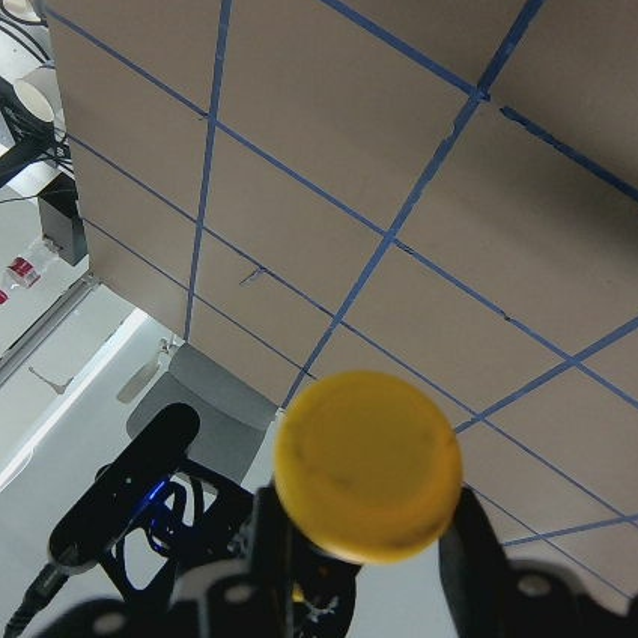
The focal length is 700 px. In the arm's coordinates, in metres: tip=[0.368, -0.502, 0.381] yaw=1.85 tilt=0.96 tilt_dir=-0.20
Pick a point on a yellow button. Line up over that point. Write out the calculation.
Yellow button: pixel (366, 449)
Going straight down, the gripper lands: above the image
Error right in the image ≈ -0.005 m
Error up in the image ≈ 0.024 m, after correcting for the viewing angle (in raw pixels, the point is below the landing spot)
Image right, in the arm's axes = (cos(yaw), sin(yaw)) = (cos(1.85), sin(1.85)) = (-0.276, 0.961)
Image up, in the arm's axes = (-sin(yaw), cos(yaw)) = (-0.961, -0.276)
Move = error right * image right + error up * image up = -0.005 * (-0.276, 0.961) + 0.024 * (-0.961, -0.276) = (-0.022, -0.011) m
Target = tip + move = (0.368, -0.502) + (-0.022, -0.011) = (0.346, -0.513) m
Distance to move = sqrt((-0.022)^2 + (-0.011)^2) = 0.025 m
Lined up before moving (within 0.02 m)? 0.025 >= 0.02, so no
